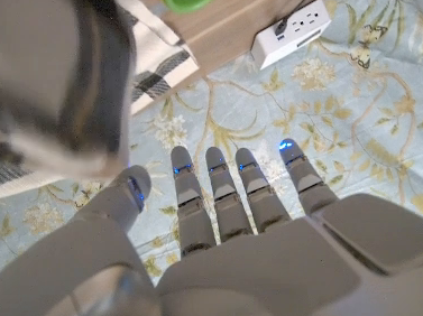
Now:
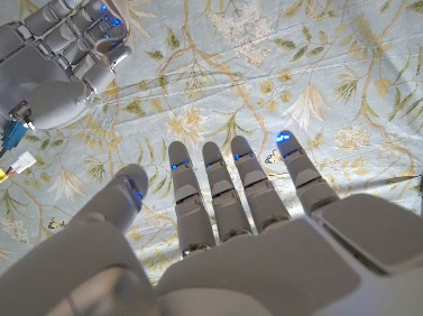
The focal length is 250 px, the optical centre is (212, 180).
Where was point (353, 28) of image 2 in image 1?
[368, 153]
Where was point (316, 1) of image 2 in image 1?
[323, 136]
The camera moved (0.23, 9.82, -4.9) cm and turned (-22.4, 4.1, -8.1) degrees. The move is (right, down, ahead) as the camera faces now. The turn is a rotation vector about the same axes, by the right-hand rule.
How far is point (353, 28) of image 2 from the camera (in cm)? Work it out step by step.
Same point in image 1: (368, 153)
Lens distortion: small, but non-square pixels can throw off triangulation
Depth ≈ 56.2 cm
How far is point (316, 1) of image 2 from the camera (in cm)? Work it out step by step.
Same point in image 1: (323, 136)
Lens distortion: small, but non-square pixels can throw off triangulation
Depth ≈ 54.2 cm
